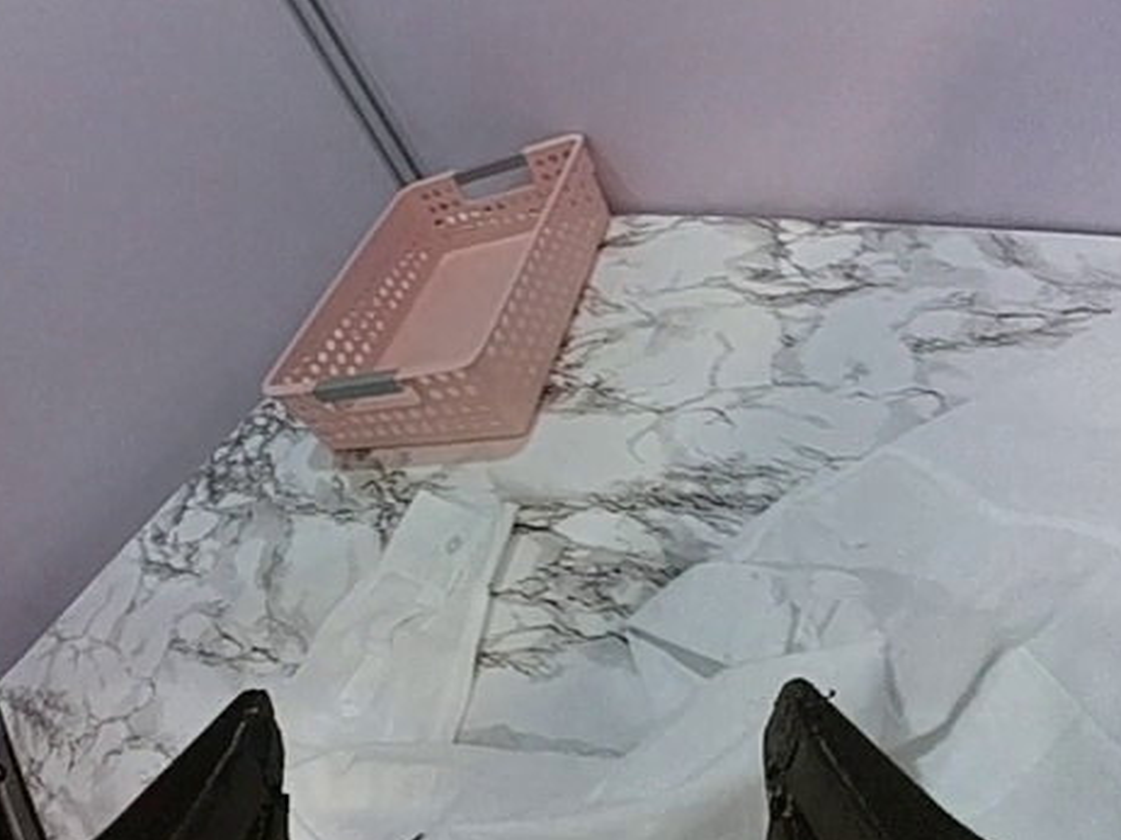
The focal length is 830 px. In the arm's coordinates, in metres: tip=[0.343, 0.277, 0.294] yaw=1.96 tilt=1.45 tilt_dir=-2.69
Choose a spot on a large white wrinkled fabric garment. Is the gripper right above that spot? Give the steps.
Large white wrinkled fabric garment: pixel (1003, 588)
Going straight down, the gripper lands: below the image
Error right in the image ≈ 0.110 m
Error up in the image ≈ 0.143 m
Image right, in the arm's axes = (cos(yaw), sin(yaw)) = (cos(1.96), sin(1.96)) = (-0.379, 0.925)
Image up, in the arm's axes = (-sin(yaw), cos(yaw)) = (-0.925, -0.379)
Move = error right · image right + error up · image up = 0.110 · (-0.379, 0.925) + 0.143 · (-0.925, -0.379) = (-0.174, 0.048) m
New position = tip + move = (0.343, 0.277) + (-0.174, 0.048) = (0.169, 0.325) m
Length of the move = √((-0.174)² + 0.048²) = 0.180 m
Lined up (within 0.02 m)? 0.180 ≥ 0.02, so no
